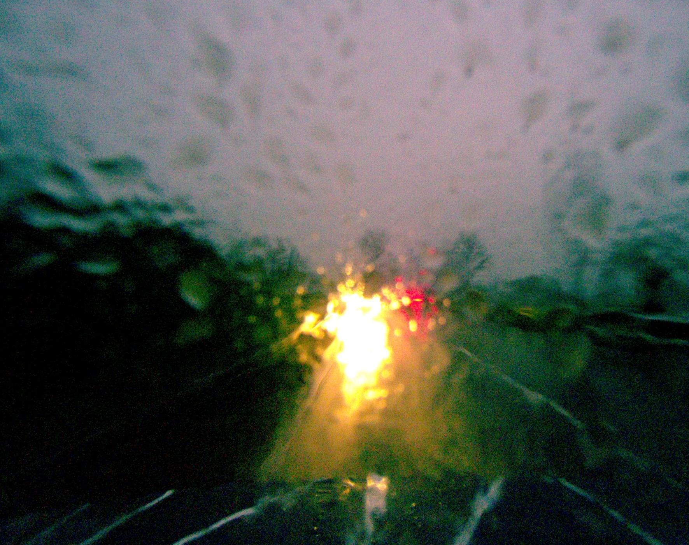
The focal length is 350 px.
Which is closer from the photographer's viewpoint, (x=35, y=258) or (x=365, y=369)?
(x=365, y=369)

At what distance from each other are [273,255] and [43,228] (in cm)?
5263

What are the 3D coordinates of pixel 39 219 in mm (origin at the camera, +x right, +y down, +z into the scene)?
(-10521, -1783, 13769)

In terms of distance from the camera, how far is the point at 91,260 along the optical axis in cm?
1139

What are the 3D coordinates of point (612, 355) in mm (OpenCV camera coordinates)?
(6545, 1997, 7855)

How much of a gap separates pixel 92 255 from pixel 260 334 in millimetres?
6421

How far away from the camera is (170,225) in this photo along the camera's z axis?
24.7 metres

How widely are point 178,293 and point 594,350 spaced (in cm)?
1358

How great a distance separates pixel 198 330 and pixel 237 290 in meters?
9.33

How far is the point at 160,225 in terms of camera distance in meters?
21.6

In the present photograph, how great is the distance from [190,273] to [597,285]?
16.6m

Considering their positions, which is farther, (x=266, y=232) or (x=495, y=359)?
(x=266, y=232)

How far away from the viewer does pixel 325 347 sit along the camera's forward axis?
1163 cm

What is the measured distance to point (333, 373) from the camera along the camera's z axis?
7559 millimetres

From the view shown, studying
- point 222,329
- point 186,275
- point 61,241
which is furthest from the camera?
point 186,275

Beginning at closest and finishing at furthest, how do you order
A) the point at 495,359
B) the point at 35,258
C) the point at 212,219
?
the point at 495,359 → the point at 35,258 → the point at 212,219

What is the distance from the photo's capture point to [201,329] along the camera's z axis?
39.2ft

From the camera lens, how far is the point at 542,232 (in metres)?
15.3

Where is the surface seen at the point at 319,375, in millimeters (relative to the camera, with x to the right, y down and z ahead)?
(-515, 2216, 7546)

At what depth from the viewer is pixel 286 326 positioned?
1992cm

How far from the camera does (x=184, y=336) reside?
1084cm

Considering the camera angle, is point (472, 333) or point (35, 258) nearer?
point (35, 258)

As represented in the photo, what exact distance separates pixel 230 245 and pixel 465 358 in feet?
118
